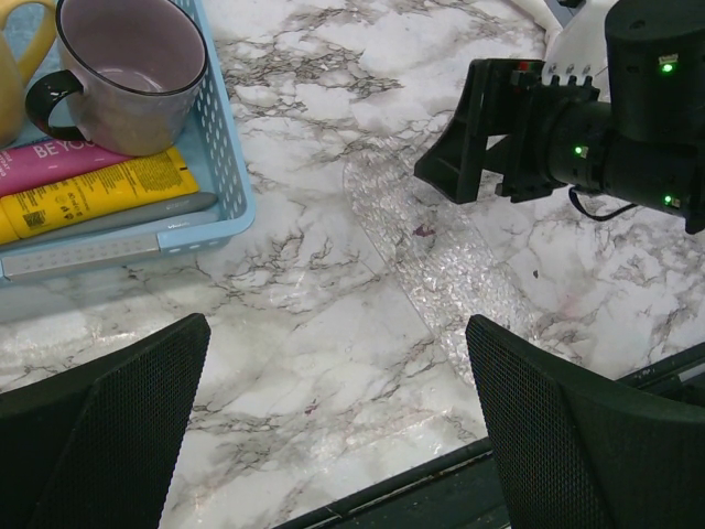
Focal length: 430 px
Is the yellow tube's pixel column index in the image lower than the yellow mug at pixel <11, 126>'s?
No
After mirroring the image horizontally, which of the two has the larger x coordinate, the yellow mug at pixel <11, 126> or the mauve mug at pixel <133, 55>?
The yellow mug
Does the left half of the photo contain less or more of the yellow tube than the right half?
More
